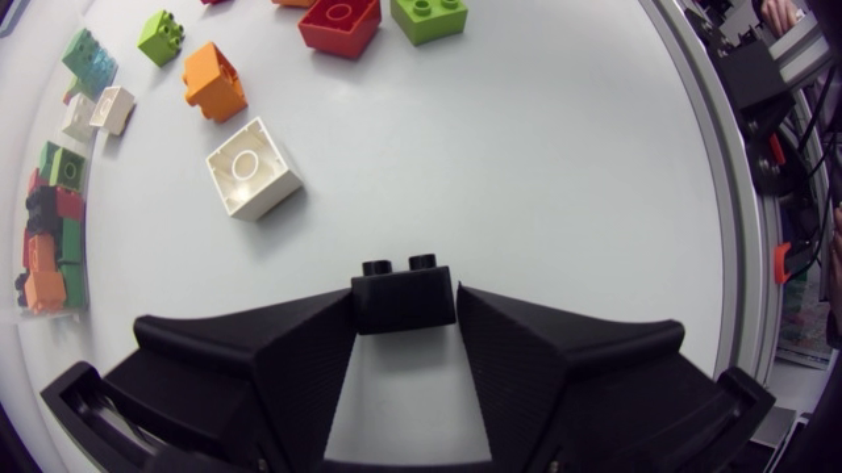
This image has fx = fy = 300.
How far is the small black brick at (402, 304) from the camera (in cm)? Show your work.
Actual size ≈ 2.1 cm
Opposite edges: (399, 272), (406, 330)
Size in the image = √((406 - 399)² + (330 - 272)²) = 58 px
Depth = focal length × actual size / size in the image = 300 × 2.1 / 58 = 10.9 cm
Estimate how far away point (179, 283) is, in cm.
12.0
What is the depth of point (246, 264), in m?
0.122
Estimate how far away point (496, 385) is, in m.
0.067
